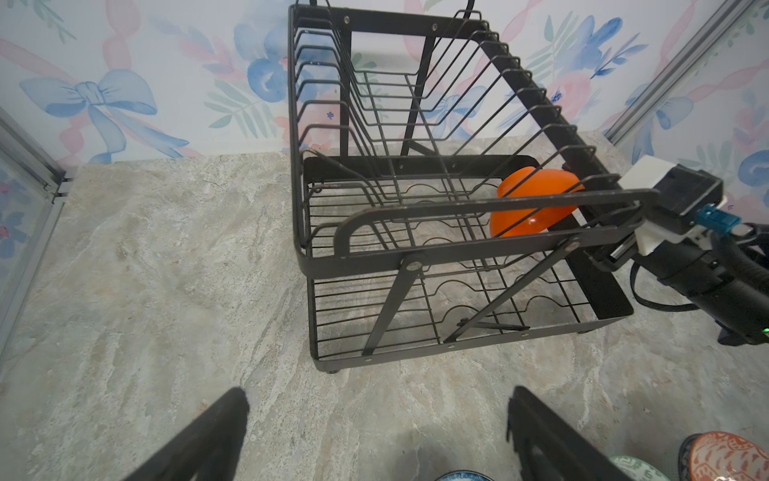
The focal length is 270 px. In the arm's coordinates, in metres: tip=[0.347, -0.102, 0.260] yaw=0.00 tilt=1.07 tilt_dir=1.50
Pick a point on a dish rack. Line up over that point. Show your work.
Dish rack: at (361, 223)
Spot straight below the gripper: (347, 430)
Gap right in the picture ≈ -0.008 m, after correcting for the viewing angle (in raw pixels, the point is right of the landing spot)
Gap up in the picture ≈ 0.061 m
Picture right, in the arm's axes = (cos(yaw), sin(yaw)) = (cos(0.00), sin(0.00)) = (1.000, 0.000)
Picture up, in the arm's axes = (-sin(yaw), cos(yaw)) = (0.000, 1.000)
Move = gap right × picture right + gap up × picture up = -0.008 × (1.000, 0.000) + 0.061 × (0.000, 1.000) = (-0.008, 0.061) m
Goal = tip + move = (0.347, -0.102) + (-0.008, 0.061) = (0.339, -0.041) m
Length of the move = √((-0.008)² + 0.061²) = 0.062 m
Lined up already (within 0.02 m)? 0.062 ≥ 0.02, so no
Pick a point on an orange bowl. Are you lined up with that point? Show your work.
Orange bowl: at (551, 181)
Spot straight below the gripper: (347, 430)
Gap right in the picture ≈ 0.194 m
Gap up in the picture ≈ 0.199 m
Picture right, in the arm's axes = (cos(yaw), sin(yaw)) = (cos(0.00), sin(0.00)) = (1.000, 0.000)
Picture up, in the arm's axes = (-sin(yaw), cos(yaw)) = (0.000, 1.000)
Move = gap right × picture right + gap up × picture up = 0.194 × (1.000, 0.000) + 0.199 × (0.000, 1.000) = (0.194, 0.199) m
Goal = tip + move = (0.347, -0.102) + (0.194, 0.199) = (0.541, 0.097) m
Length of the move = √(0.194² + 0.199²) = 0.278 m
Lined up (within 0.02 m)? 0.278 ≥ 0.02, so no
